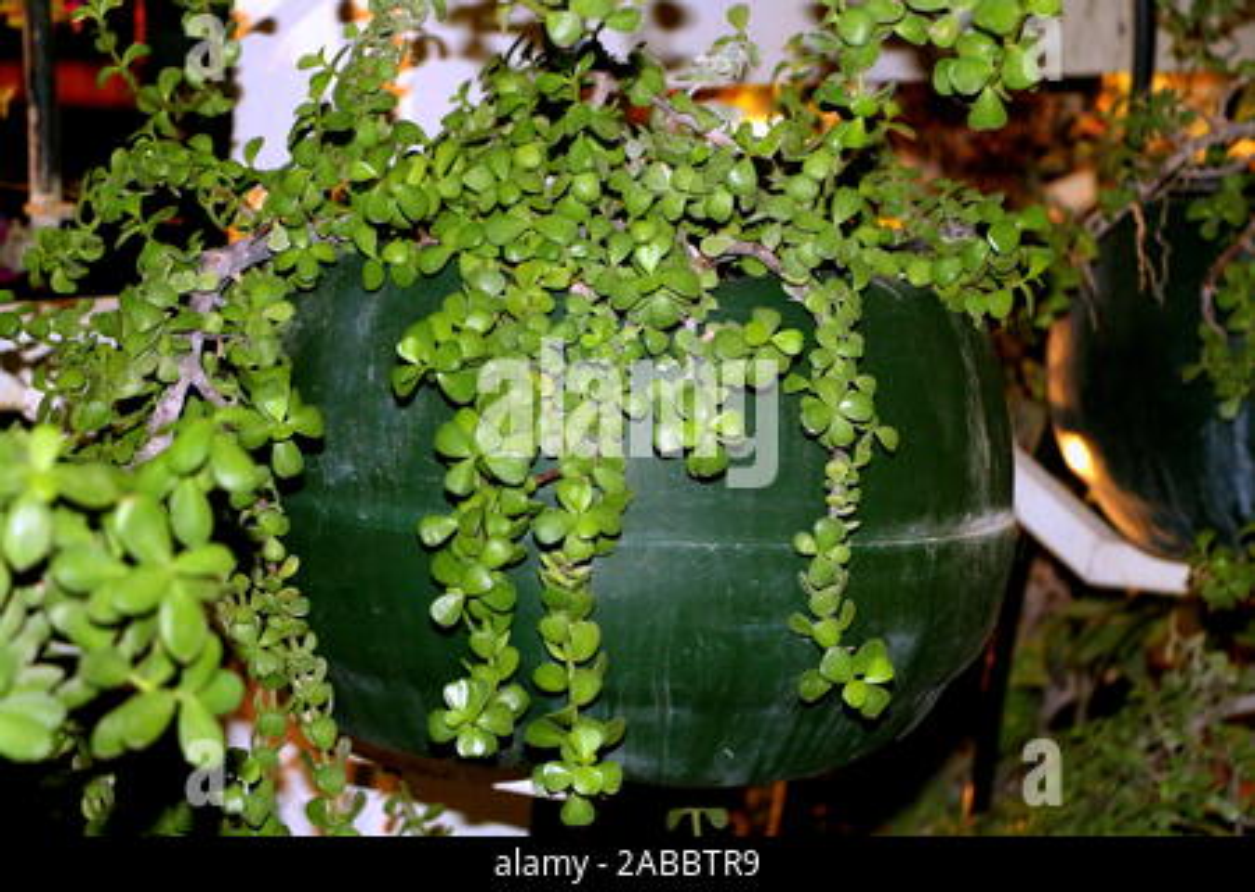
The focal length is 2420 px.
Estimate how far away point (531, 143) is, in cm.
102.3
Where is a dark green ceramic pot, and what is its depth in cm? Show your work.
Location: (667, 553)
Endpoints: (294, 536), (1008, 564)
Span in pixels = √((1008 − 294)² + (564 − 536)²) = 715 px
Physical span ≈ 30.0 cm
Depth = focal length × physical span ÷ span in pixels = 2420 × 30.0 ÷ 715 = 101.5 cm
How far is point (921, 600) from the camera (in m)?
1.030
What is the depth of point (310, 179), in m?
1.042
